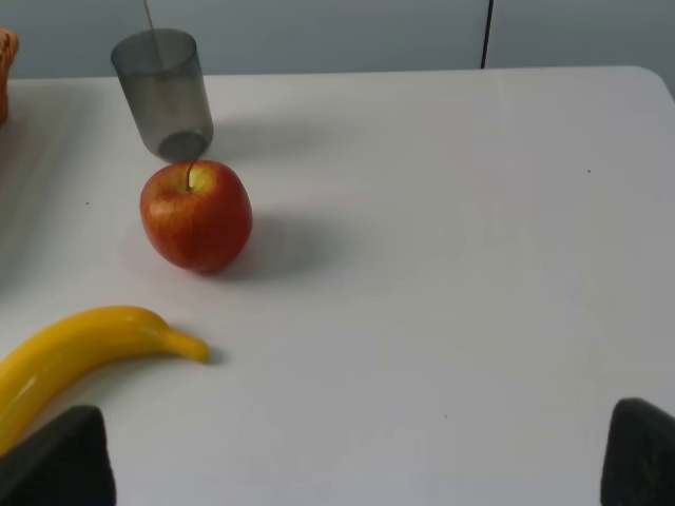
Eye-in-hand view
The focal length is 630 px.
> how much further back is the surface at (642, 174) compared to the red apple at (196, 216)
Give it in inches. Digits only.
3.3
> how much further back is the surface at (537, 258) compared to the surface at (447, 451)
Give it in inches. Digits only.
3.6
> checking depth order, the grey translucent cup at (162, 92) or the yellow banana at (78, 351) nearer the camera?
yellow banana
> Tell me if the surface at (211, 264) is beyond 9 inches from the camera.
Yes.
